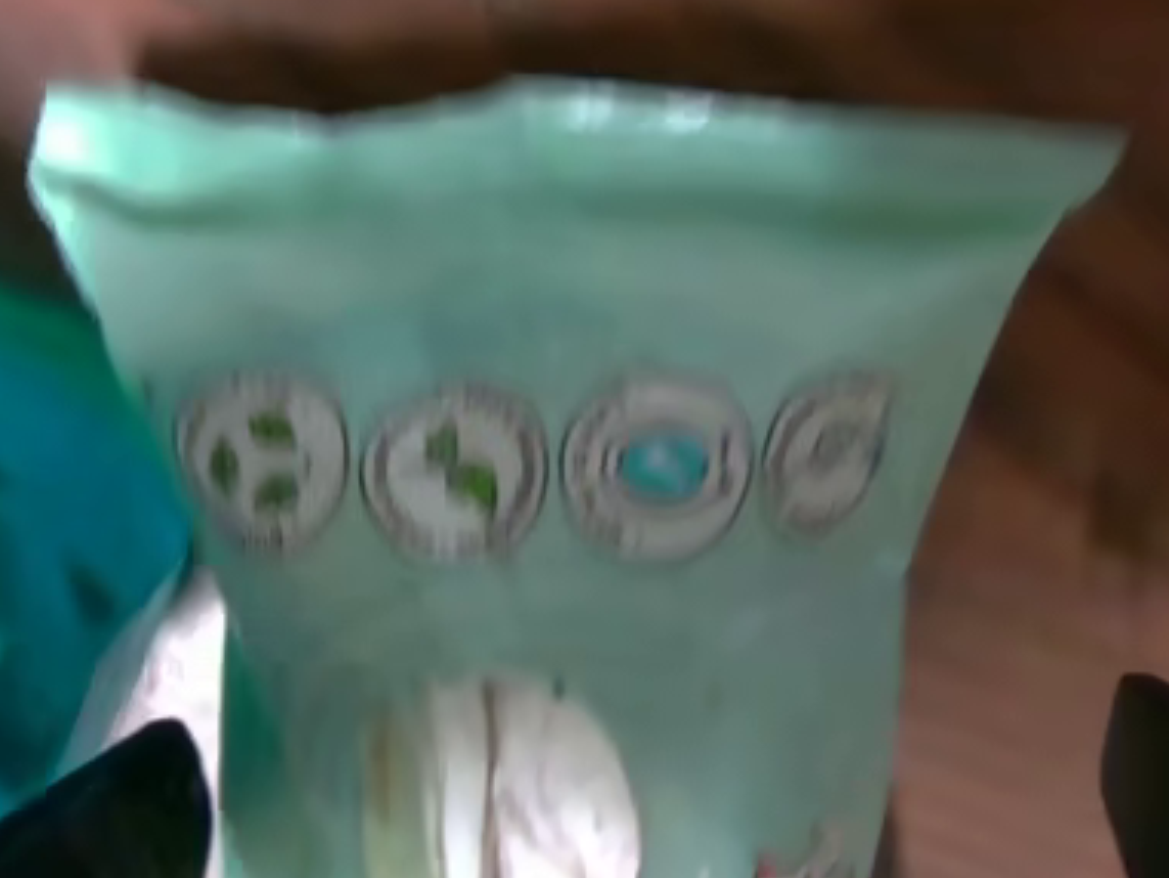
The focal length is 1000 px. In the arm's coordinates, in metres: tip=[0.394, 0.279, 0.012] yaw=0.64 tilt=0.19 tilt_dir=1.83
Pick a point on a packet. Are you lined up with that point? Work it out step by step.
Packet: pixel (550, 333)
Going straight down, the gripper lands at: (612, 681)
Gap right in the image ≈ -0.006 m
Gap up in the image ≈ 0.044 m
Image right, in the arm's axes = (cos(yaw), sin(yaw)) = (cos(0.64), sin(0.64)) = (0.802, 0.597)
Image up, in the arm's axes = (-sin(yaw), cos(yaw)) = (-0.597, 0.802)
Move = gap right × image right + gap up × image up = -0.006 × (0.802, 0.597) + 0.044 × (-0.597, 0.802) = (-0.031, 0.032) m
Target = tip + move = (0.394, 0.279) + (-0.031, 0.032) = (0.363, 0.311) m
Length of the move = √((-0.031)² + 0.032²) = 0.045 m
Lined up (within 0.02 m)? 0.045 ≥ 0.02, so no
